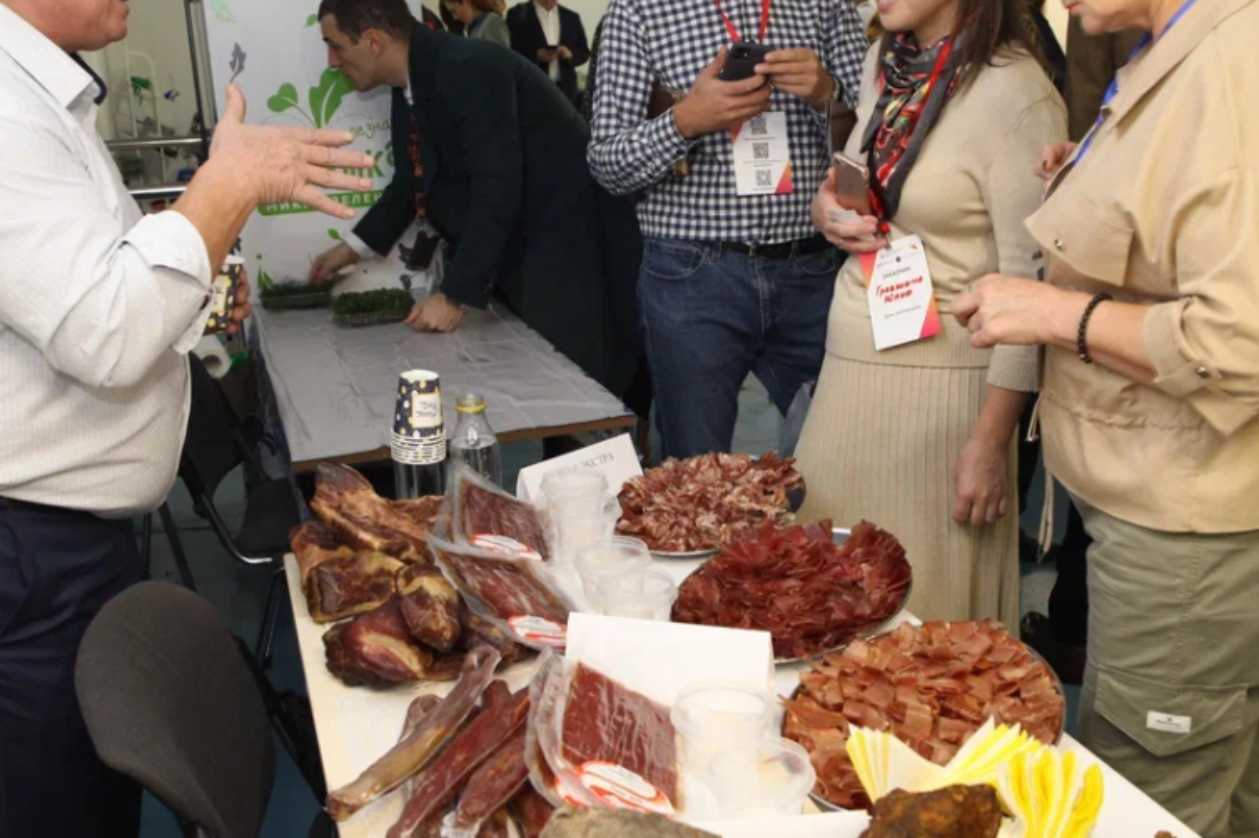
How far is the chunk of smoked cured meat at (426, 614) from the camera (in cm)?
156.8
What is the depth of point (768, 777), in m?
1.27
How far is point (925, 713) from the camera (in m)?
1.38
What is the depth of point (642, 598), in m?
1.66
